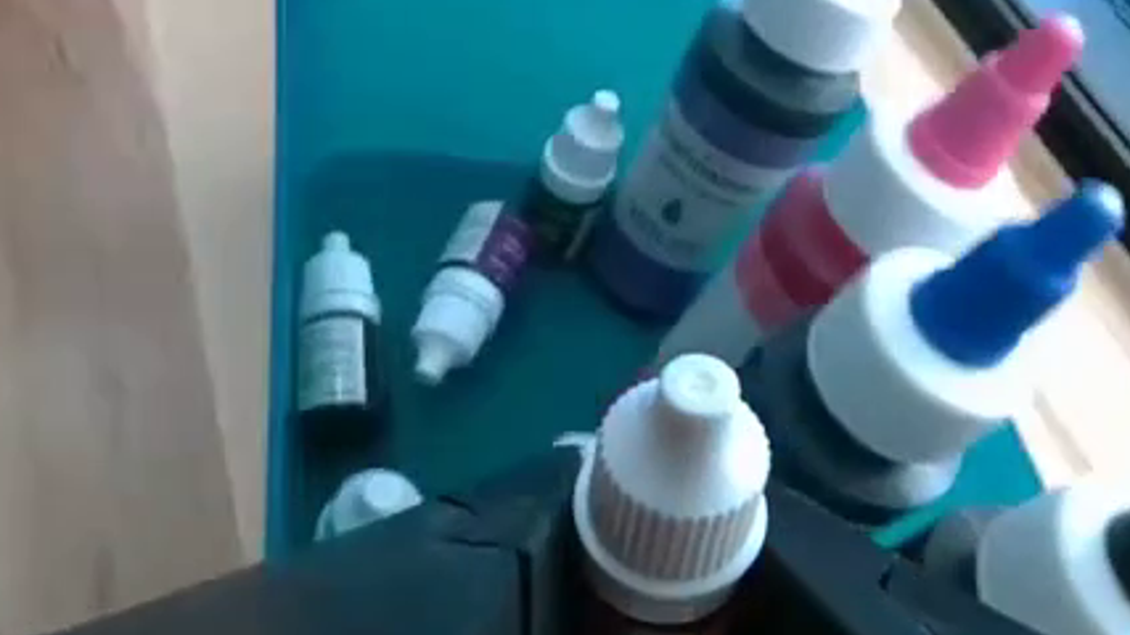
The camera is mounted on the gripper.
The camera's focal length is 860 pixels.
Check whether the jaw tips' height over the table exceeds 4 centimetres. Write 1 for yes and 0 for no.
1
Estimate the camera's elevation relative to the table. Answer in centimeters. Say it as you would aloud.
Seventeen centimetres
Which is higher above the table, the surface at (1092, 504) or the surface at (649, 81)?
The surface at (1092, 504)
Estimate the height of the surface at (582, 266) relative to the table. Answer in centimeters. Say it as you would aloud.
Zero centimetres
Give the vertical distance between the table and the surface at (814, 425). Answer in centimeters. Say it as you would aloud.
Eight centimetres
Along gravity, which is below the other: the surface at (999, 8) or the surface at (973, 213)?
The surface at (999, 8)
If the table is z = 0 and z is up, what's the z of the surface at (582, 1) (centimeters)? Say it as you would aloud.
Five centimetres
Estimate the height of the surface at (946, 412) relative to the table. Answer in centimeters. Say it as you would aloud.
Nine centimetres
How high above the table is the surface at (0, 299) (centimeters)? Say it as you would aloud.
Zero centimetres
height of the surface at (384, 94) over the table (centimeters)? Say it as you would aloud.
Two centimetres
